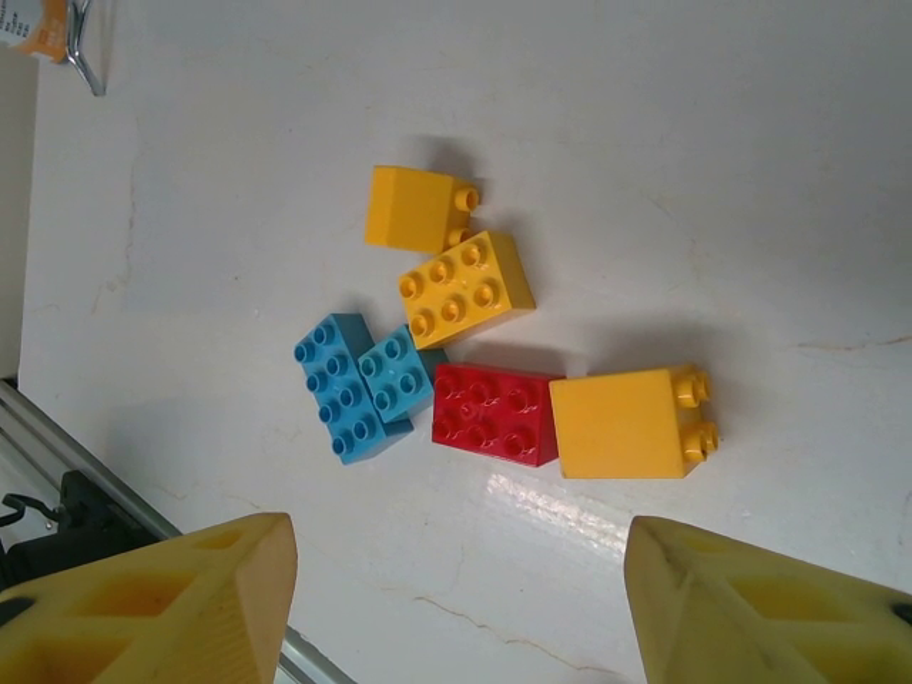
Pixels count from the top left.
The yellow brick @ (419, 210) has a width of 1.6 inches.
Depth comparison of the yellow lego @ (629, 423) and the blue lego @ (328, 355): the farther is the blue lego.
Measured across, the yellow lego @ (629, 423) comes to 1.2 inches.
End to end, the yellow lego @ (629, 423) spans about 1.8 inches.
The estimated distance from the blue lego @ (328, 355) to the yellow lego @ (629, 423) is 5.7 inches.
